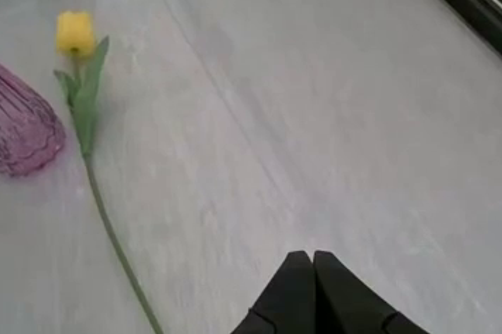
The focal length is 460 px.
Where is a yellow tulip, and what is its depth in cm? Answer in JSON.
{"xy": [75, 40], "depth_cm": 43.2}
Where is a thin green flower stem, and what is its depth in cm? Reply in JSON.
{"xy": [88, 159], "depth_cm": 38.9}
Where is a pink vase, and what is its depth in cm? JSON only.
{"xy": [10, 124], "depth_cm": 35.4}
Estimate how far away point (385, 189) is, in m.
0.360
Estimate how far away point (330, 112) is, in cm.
40.5
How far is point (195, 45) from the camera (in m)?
0.460
